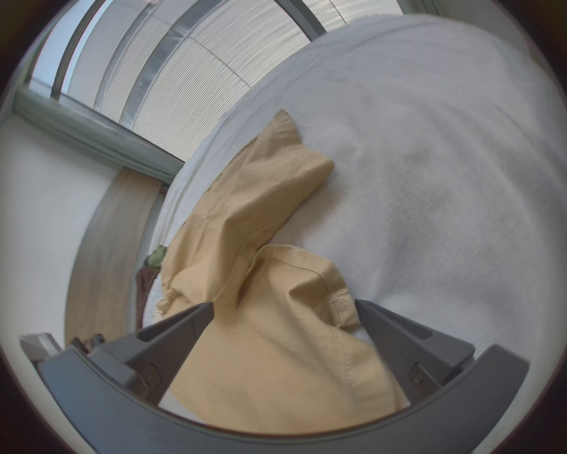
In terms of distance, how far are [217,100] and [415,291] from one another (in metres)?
1.287

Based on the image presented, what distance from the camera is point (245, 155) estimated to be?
0.238 meters

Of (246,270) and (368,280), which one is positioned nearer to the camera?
(368,280)

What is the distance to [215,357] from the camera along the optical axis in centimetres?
14.2

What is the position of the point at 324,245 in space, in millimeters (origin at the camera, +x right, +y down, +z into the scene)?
(29, 13, 106)

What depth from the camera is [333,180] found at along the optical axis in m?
0.118

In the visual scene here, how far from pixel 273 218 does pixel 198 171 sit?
1.630 feet

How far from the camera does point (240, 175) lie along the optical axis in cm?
13.4

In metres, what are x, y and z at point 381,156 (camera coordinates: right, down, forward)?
(0.073, -0.052, 0.094)

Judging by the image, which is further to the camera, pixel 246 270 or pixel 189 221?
pixel 189 221

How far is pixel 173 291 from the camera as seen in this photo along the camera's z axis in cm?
19.3

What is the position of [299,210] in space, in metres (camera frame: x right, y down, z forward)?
(0.015, -0.015, 0.129)

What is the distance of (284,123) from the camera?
165 mm

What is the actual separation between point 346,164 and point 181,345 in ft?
0.523

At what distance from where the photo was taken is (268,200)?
0.107 meters

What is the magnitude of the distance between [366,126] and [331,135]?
0.036 m

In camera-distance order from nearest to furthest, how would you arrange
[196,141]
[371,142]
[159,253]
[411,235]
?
[411,235] < [371,142] < [159,253] < [196,141]

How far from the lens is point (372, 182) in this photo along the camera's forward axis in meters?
0.095

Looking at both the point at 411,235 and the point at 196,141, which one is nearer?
the point at 411,235

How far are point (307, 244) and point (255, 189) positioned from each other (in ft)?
0.190

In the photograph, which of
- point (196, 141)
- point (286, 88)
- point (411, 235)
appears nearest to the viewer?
point (411, 235)

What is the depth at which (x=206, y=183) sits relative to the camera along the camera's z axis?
35.6 centimetres

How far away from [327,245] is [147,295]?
1.883 ft
